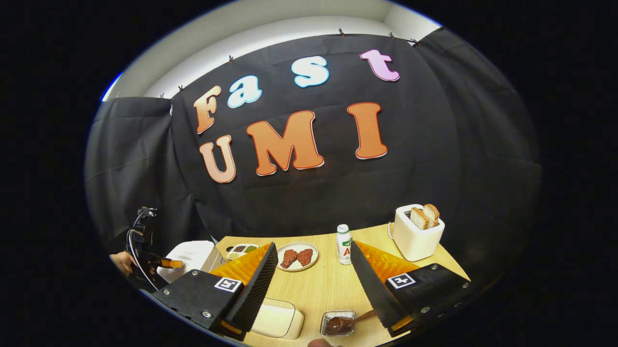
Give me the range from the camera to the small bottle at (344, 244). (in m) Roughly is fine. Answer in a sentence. The camera is separated from the small bottle at (344, 244) by 0.46 metres.
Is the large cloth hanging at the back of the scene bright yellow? No, it's black
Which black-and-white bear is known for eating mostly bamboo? The giant panda
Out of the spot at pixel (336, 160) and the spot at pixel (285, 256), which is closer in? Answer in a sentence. Of the spot at pixel (336, 160) and the spot at pixel (285, 256), the lower depth value goes to the spot at pixel (285, 256).
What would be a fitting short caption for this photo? Robot grippers over a breakfast table
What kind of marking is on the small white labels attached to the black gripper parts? They carry black-and-white square marker patterns.
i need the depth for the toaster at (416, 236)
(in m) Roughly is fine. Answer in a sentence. The camera sees the toaster at (416, 236) at a depth of 0.34 metres.
